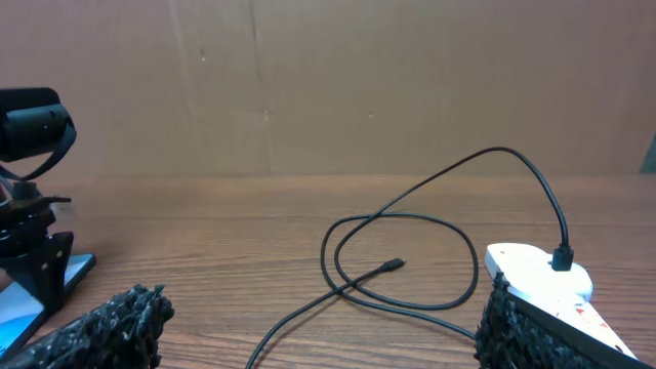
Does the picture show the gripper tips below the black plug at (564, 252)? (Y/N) Y
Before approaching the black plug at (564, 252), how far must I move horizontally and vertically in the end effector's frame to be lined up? 7.9 in to the right and 3.9 in down
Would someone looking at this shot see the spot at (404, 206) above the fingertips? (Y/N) Y
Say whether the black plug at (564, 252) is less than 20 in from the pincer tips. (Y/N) Y
